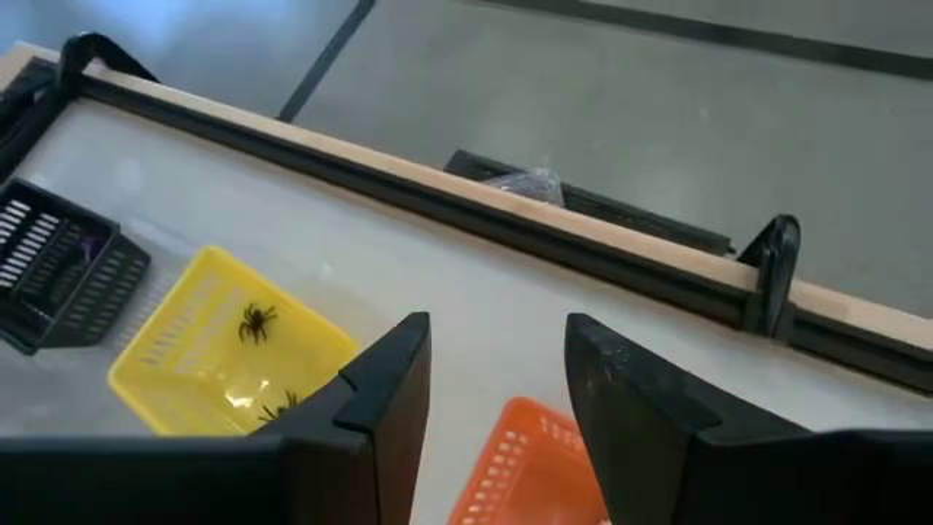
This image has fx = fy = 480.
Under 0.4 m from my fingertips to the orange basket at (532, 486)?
yes

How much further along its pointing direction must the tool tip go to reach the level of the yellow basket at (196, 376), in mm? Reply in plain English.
The remaining forward travel before the fingers are even with the yellow basket at (196, 376) is 209 mm.

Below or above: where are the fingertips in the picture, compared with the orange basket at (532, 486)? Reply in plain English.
In the picture, the fingertips are above the orange basket at (532, 486).

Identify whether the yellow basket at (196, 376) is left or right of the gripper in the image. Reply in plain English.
Compared with the jaws, the yellow basket at (196, 376) is off to the left.

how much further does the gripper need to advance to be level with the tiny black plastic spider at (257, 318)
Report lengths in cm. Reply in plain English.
Measured along the approach axis, the fingertips are short of the tiny black plastic spider at (257, 318) by 23.3 cm.

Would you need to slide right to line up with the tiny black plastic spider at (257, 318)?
no

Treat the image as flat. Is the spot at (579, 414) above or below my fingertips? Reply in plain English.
In the image, the spot at (579, 414) is below the fingertips.

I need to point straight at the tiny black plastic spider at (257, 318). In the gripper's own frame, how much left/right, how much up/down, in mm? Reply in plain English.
Aligning the claw with the tiny black plastic spider at (257, 318) in the gripper's frame takes 171 mm left and 115 mm down.

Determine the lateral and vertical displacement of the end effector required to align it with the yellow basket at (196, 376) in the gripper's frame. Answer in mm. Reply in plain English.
To center the yellow basket at (196, 376) on the tool axis, the gripper moves 214 mm left and 152 mm down.

